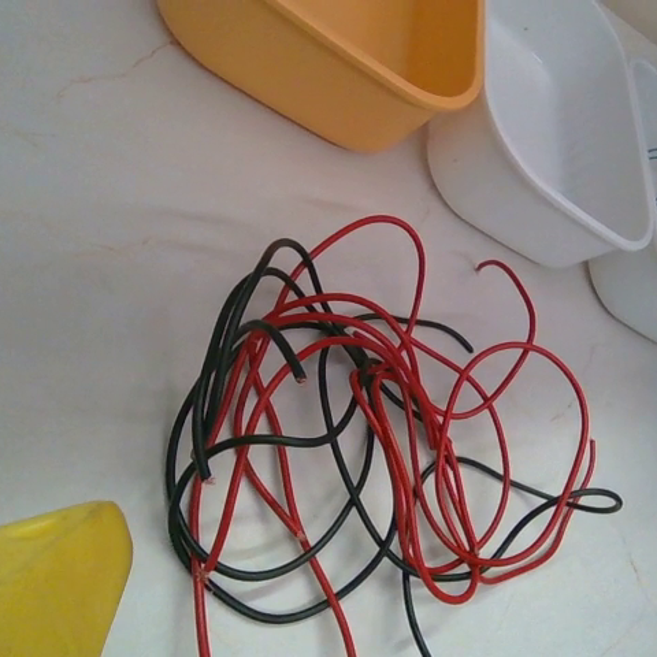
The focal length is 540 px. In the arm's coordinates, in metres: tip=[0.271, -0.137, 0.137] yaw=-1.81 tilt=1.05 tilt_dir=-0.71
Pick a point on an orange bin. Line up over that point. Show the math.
Orange bin: at (362, 71)
Where the gripper would land: (177, 553)
Error right in the image ≈ 0.028 m
Error up in the image ≈ 0.190 m
Image right, in the arm's axes = (cos(yaw), sin(yaw)) = (cos(-1.81), sin(-1.81)) = (-0.237, -0.972)
Image up, in the arm's axes = (-sin(yaw), cos(yaw)) = (0.972, -0.237)
Move = error right · image right + error up · image up = 0.028 · (-0.237, -0.972) + 0.190 · (0.972, -0.237) = (0.178, -0.072) m
New position = tip + move = (0.271, -0.137) + (0.178, -0.072) = (0.449, -0.209) m
Length of the move = √(0.178² + (-0.072)²) = 0.192 m
Lined up already (within 0.02 m)? 0.192 ≥ 0.02, so no
